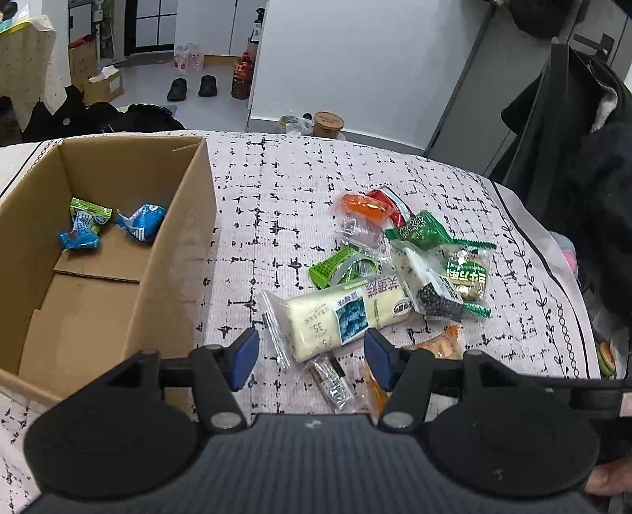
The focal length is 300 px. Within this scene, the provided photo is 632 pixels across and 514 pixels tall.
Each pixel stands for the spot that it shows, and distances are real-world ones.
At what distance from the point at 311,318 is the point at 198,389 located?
0.120 m

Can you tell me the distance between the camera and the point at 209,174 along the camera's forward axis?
22.0 cm

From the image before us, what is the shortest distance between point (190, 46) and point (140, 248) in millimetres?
2287

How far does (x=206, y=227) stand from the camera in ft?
0.714

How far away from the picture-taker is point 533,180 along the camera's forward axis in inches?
13.46

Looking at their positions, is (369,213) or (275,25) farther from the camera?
(275,25)

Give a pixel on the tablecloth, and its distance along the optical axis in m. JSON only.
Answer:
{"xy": [277, 189], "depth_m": 0.320}

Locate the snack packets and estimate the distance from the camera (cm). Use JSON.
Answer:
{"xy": [358, 295], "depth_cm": 20.8}

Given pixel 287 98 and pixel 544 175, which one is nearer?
pixel 544 175

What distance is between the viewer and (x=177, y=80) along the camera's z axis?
135.0cm

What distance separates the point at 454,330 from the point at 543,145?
1.088 ft

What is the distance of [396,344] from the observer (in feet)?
0.779

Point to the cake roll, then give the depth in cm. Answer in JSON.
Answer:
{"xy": [348, 316], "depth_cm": 20.3}

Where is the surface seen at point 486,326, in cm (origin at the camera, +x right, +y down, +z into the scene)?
(16.8, 6.0, 24.3)

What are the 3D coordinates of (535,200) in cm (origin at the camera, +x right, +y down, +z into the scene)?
(33.6, -9.6, 34.2)

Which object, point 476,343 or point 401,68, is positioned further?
point 401,68

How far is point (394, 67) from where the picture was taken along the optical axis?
106.4cm

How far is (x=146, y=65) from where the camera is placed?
1794mm

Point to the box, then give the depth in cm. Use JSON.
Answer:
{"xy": [174, 252], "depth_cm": 15.0}

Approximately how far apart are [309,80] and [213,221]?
3.823ft

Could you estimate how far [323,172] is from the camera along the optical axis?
0.350 metres
